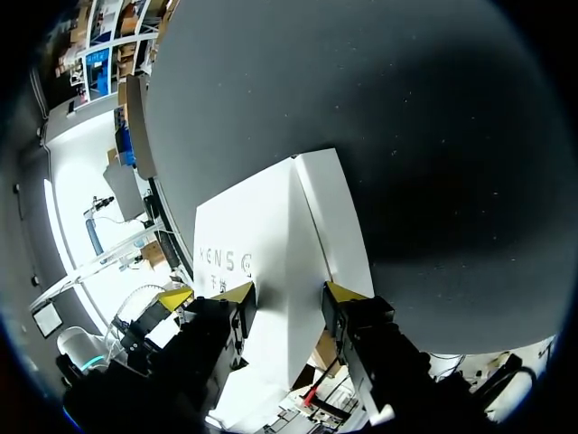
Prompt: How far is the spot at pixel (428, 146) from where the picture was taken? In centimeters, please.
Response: 8.0 centimeters

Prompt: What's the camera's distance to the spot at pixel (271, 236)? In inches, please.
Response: 4.4 inches

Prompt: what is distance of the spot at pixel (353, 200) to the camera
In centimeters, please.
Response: 12.8 centimeters

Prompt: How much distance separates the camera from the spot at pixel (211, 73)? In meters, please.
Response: 0.170 meters

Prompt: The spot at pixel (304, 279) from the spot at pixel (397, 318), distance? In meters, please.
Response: 0.108 meters

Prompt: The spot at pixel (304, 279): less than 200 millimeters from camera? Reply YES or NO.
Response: YES

